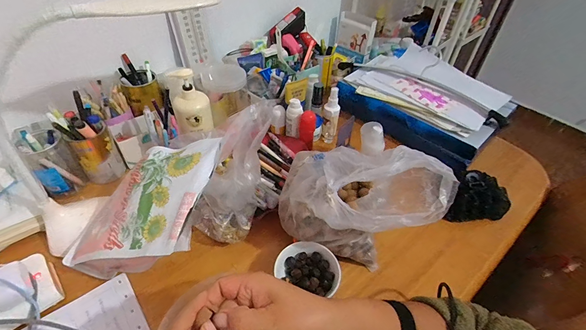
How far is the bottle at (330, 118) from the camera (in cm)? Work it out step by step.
Opposite edges: (332, 86), (330, 143)
True span ~ 13.4 cm
Apparent span = sqrt((332 - 330)**2 + (143 - 86)**2) = 57 px
Focal length ~ 300 px
Depth = focal length * true span / apparent span = 300 * 13.4 / 57 = 70.5 cm
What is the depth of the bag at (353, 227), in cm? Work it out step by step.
Opposite edges: (278, 202), (453, 202)
True span ~ 28.0 cm
Apparent span = 453 - 278 = 175 px
Depth = focal length * true span / apparent span = 300 * 28.0 / 175 = 48.0 cm
